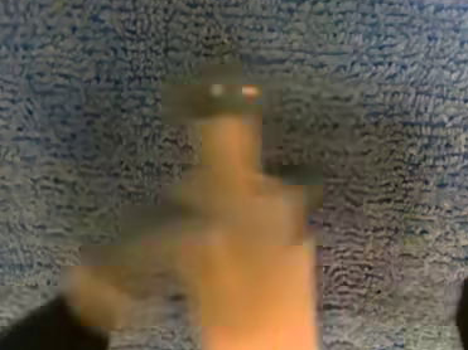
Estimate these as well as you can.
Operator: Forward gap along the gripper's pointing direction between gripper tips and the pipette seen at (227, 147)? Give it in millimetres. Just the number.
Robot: 29
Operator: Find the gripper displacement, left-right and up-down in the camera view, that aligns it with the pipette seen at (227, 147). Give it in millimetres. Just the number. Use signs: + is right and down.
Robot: (-15, -26)
